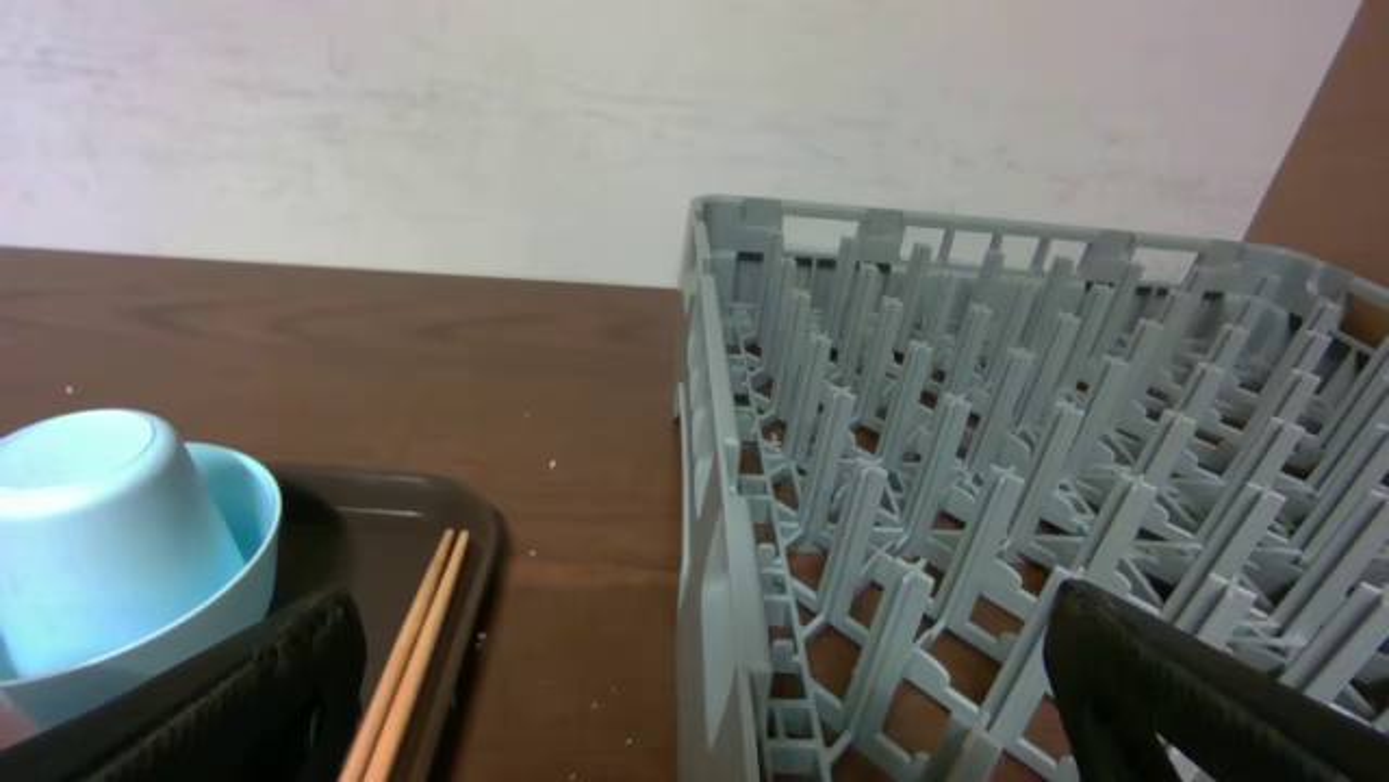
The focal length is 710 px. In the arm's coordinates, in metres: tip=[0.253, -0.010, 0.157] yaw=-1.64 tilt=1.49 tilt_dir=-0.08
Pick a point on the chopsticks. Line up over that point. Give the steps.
Chopsticks: at (413, 639)
Where the gripper would land: below the picture
Offset right in the picture ≈ -0.098 m
Offset up in the picture ≈ 0.127 m
Picture right, in the arm's axes = (cos(yaw), sin(yaw)) = (cos(-1.64), sin(-1.64)) = (-0.069, -0.998)
Picture up, in the arm's axes = (-sin(yaw), cos(yaw)) = (0.998, -0.069)
Move = offset right × picture right + offset up × picture up = -0.098 × (-0.069, -0.998) + 0.127 × (0.998, -0.069) = (0.134, 0.089) m
Goal = tip + move = (0.253, -0.010) + (0.134, 0.089) = (0.387, 0.079) m
Length of the move = √(0.134² + 0.089²) = 0.161 m
Lined up already (within 0.02 m)? 0.161 ≥ 0.02, so no
